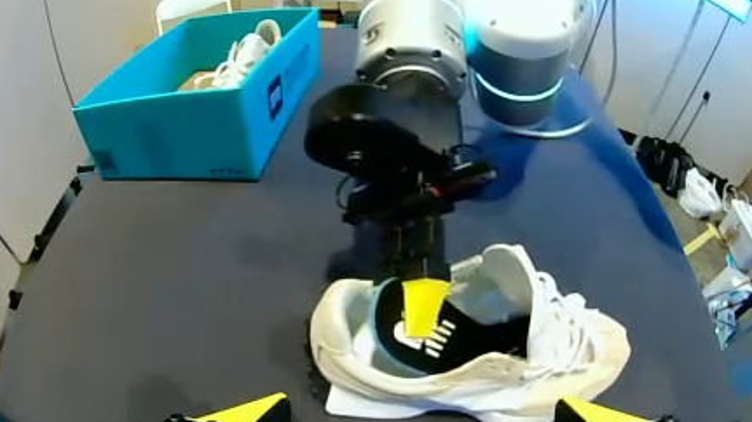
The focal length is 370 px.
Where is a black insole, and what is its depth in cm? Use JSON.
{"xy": [458, 340], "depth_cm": 25.0}
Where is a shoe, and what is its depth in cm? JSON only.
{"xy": [248, 51], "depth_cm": 45.8}
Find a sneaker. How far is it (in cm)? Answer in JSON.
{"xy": [489, 361], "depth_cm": 22.6}
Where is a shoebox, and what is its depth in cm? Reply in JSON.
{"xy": [147, 126], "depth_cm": 35.1}
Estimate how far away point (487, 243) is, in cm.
43.3
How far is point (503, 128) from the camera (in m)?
0.602
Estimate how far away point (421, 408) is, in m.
0.291
